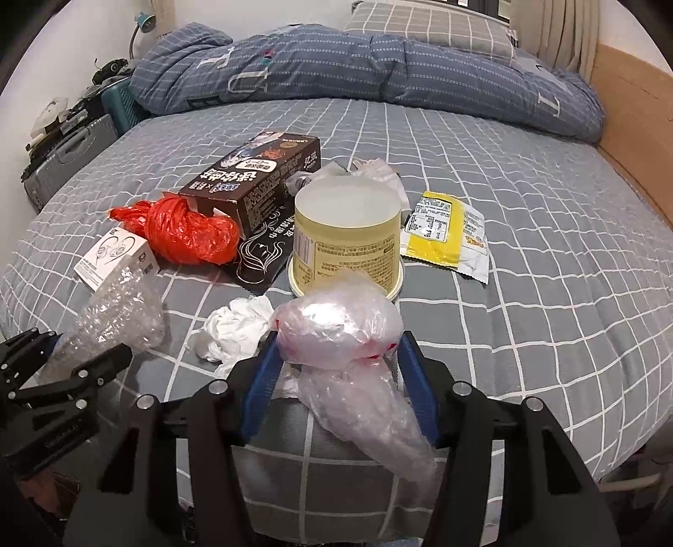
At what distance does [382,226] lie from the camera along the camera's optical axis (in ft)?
0.45

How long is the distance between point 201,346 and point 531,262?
0.967 feet

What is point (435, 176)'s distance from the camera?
30.9 centimetres

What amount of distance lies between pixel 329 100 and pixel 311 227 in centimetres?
66.2

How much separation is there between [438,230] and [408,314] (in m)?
0.09

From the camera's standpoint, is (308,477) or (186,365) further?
(186,365)

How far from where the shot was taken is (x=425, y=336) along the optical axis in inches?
6.35

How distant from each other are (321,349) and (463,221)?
195 millimetres

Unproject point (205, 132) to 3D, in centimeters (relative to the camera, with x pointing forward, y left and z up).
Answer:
(48.3, 32.4, 33.3)

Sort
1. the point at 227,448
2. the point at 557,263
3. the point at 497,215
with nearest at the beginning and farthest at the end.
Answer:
the point at 227,448 → the point at 557,263 → the point at 497,215

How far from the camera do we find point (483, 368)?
5.75 inches

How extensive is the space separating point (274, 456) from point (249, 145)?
11.93 inches

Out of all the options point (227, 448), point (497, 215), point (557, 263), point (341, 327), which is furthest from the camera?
point (497, 215)

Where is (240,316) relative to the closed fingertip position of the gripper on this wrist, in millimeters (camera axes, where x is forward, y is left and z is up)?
(4, 57, 13)

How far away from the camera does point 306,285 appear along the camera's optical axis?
0.17 meters

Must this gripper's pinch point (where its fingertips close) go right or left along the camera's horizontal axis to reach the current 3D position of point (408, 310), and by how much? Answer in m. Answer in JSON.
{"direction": "right", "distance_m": 0.045}

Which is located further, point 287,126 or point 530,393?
point 287,126

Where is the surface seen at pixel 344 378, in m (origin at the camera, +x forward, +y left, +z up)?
(0.100, -0.001, -0.042)

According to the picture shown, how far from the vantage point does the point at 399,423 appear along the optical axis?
0.09 meters

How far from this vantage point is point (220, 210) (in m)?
0.20

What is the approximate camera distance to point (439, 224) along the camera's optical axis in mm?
222

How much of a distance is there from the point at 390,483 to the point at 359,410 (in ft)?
0.21

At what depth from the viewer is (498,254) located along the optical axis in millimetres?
219

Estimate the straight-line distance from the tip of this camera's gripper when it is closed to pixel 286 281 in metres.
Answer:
0.08

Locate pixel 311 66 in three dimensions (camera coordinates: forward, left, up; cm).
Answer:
(54.3, 8.6, 57.3)

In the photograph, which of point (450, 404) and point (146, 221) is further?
point (146, 221)

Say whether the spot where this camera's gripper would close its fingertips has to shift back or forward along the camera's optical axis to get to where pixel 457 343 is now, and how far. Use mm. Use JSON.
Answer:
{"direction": "forward", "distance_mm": 28}
